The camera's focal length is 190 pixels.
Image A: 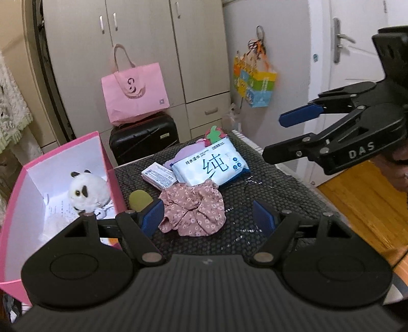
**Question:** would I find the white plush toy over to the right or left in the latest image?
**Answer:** Left.

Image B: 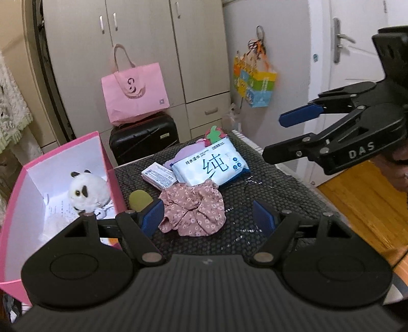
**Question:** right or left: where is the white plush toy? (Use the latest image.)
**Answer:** Left.

